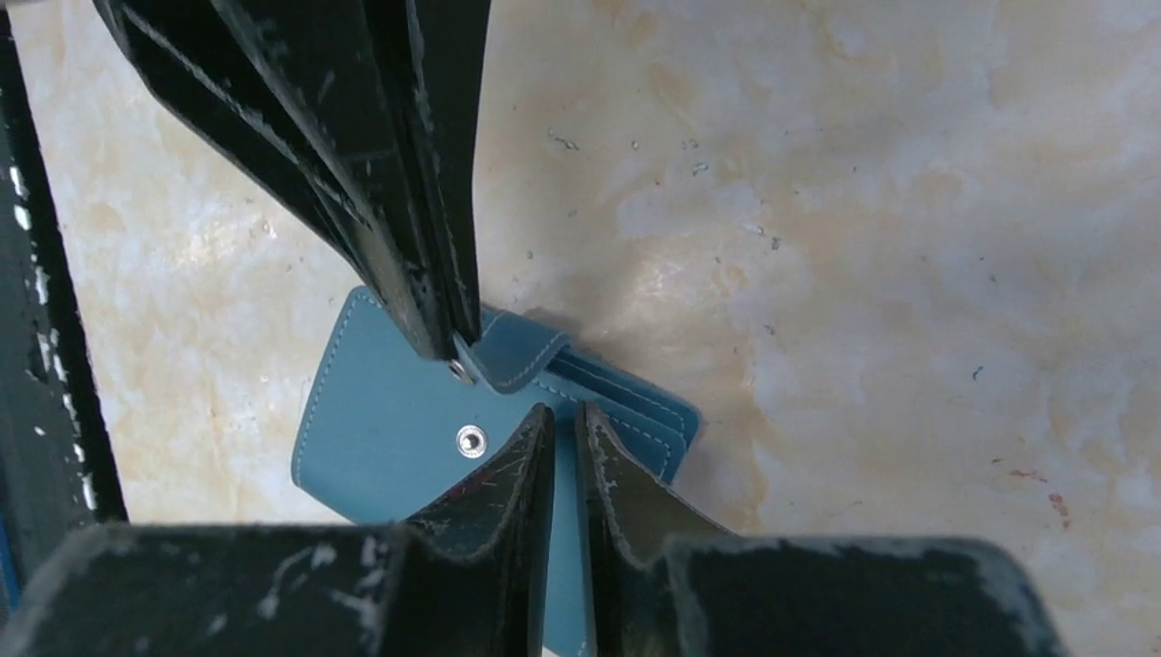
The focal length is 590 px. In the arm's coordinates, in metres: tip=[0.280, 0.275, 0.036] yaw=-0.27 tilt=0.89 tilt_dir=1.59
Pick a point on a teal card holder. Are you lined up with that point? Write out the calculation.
Teal card holder: pixel (397, 404)
Spot straight below the gripper: (567, 413)
Gap right in the picture: about -0.049 m
Gap up in the picture: about 0.000 m
Picture right, in the arm's axes = (cos(yaw), sin(yaw)) = (cos(-0.27), sin(-0.27)) = (0.964, -0.267)
Picture up, in the arm's axes = (-sin(yaw), cos(yaw)) = (0.267, 0.964)
Move = gap right * picture right + gap up * picture up = -0.049 * (0.964, -0.267) + 0.000 * (0.267, 0.964) = (-0.047, 0.013) m
Target = tip + move = (0.280, 0.275) + (-0.047, 0.013) = (0.233, 0.288) m
Distance to move = sqrt((-0.047)^2 + 0.013^2) = 0.049 m
Lined up (within 0.02 m)? 0.049 >= 0.02, so no
